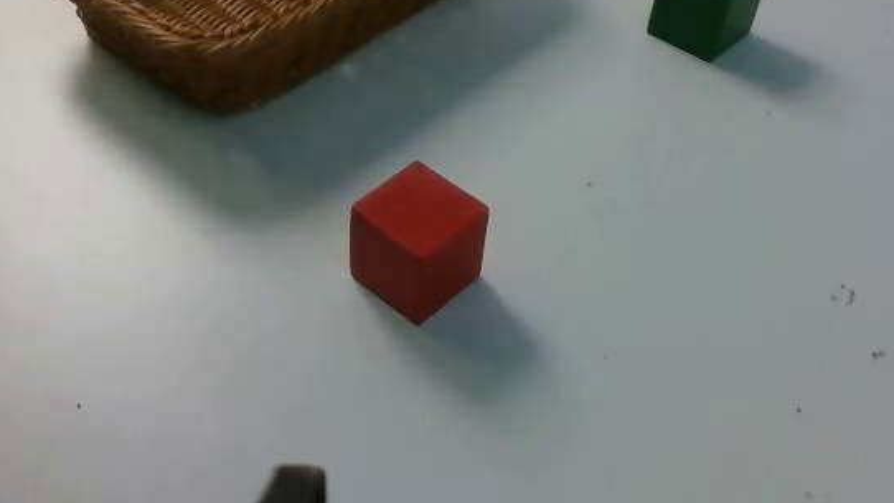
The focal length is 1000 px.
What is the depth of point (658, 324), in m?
0.504
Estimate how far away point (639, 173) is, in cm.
57.8
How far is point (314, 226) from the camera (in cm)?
54.6
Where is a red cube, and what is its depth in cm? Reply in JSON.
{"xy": [419, 231], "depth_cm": 47.5}
